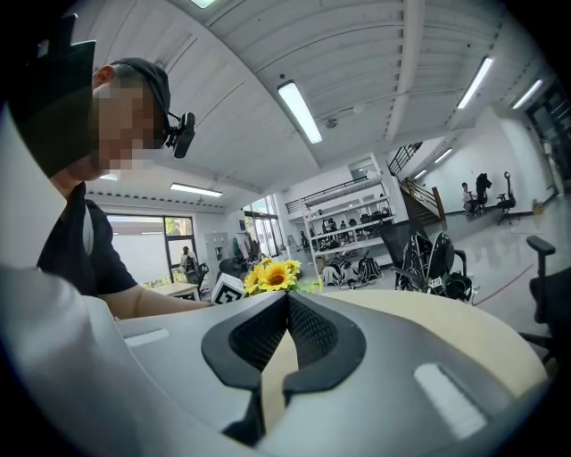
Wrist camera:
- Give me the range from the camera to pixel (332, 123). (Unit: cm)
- Its depth is about 161 centimetres.
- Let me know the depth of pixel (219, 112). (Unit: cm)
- About 136 centimetres.
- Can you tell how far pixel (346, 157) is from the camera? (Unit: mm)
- Estimated at 3040 millimetres.
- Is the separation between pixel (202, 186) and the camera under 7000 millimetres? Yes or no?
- yes
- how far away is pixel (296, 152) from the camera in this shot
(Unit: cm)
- Depth: 275 centimetres.
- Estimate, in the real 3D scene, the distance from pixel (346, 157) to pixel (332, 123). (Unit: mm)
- Best guess: 1687 millimetres.
